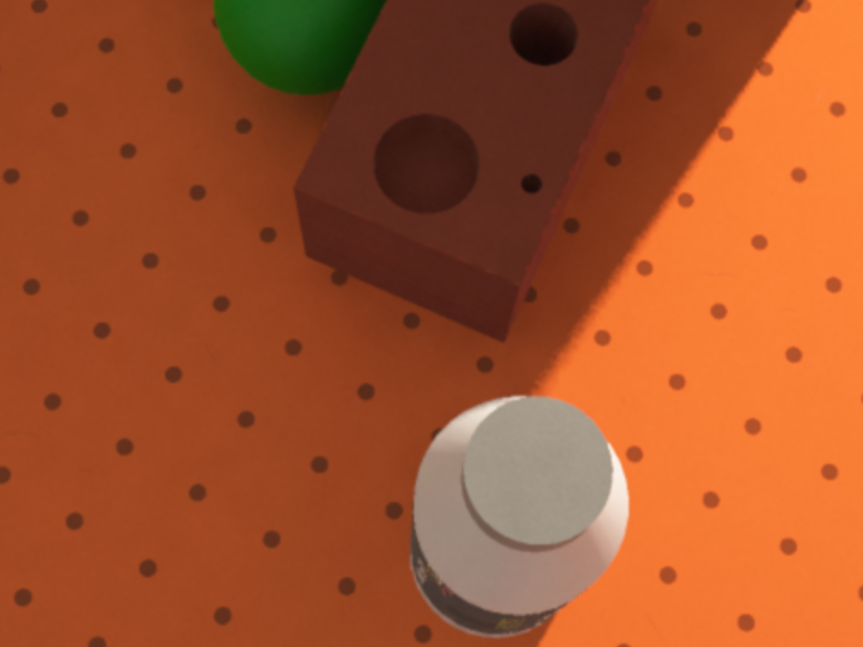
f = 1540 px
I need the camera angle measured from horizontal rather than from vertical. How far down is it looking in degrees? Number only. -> 75
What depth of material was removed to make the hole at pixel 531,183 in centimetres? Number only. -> 0.9
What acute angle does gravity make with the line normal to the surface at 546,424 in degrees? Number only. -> 0
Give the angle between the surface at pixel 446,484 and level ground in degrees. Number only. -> 68
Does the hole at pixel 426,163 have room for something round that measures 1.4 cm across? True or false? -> true
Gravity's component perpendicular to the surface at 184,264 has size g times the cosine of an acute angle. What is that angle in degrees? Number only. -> 0
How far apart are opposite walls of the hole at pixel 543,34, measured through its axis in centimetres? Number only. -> 1.9
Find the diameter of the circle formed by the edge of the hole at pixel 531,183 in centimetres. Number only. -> 0.6
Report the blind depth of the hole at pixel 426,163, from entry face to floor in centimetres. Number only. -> 1.2
